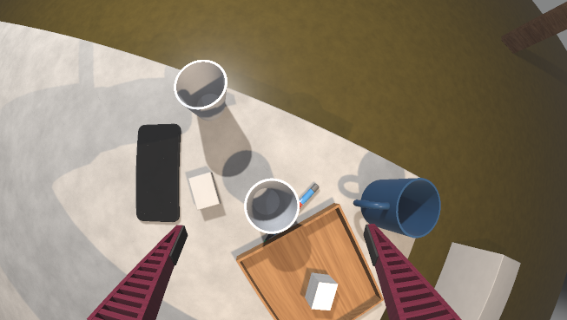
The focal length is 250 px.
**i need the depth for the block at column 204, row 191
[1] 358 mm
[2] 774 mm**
[1]

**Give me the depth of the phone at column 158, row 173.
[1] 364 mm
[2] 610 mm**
[1]

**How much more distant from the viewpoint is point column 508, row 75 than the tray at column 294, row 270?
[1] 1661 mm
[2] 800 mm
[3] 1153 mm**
[3]

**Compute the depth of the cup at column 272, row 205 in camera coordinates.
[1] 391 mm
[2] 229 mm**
[1]

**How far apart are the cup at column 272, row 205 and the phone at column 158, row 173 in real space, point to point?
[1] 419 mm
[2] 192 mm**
[2]

